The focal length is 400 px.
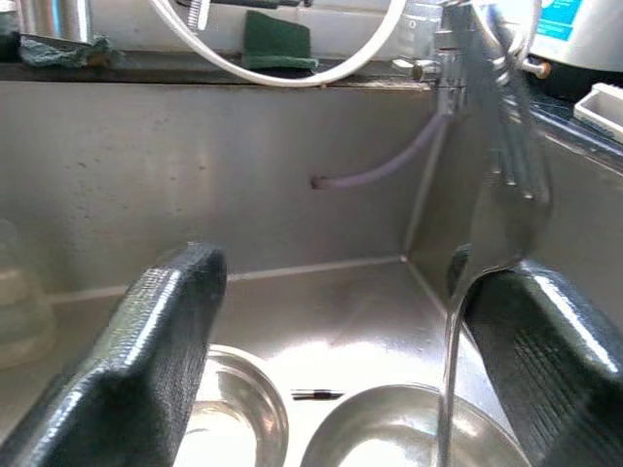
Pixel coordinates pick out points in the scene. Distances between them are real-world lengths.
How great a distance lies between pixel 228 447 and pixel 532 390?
0.29 m

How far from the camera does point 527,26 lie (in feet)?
0.92

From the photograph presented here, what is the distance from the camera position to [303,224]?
438 millimetres

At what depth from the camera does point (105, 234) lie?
369mm

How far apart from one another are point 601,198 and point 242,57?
304 millimetres

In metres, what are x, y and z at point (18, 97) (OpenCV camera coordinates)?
(-0.214, -0.098, 0.282)

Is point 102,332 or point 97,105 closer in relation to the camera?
point 102,332

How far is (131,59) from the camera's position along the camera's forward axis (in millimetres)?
318

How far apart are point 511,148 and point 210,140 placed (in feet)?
1.01

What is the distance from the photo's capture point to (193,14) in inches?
10.80

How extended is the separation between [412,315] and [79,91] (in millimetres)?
384

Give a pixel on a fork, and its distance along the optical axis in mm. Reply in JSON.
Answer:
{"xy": [496, 195], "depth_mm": 80}

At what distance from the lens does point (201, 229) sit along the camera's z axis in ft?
1.31

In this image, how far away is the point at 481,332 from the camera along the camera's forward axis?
0.09 metres

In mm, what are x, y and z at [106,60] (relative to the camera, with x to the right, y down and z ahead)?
(-161, -134, 302)

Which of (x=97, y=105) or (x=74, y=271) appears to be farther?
(x=74, y=271)

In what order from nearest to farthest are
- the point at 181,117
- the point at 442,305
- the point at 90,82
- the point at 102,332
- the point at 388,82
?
the point at 102,332 → the point at 90,82 → the point at 181,117 → the point at 388,82 → the point at 442,305

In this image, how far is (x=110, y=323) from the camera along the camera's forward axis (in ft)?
0.20
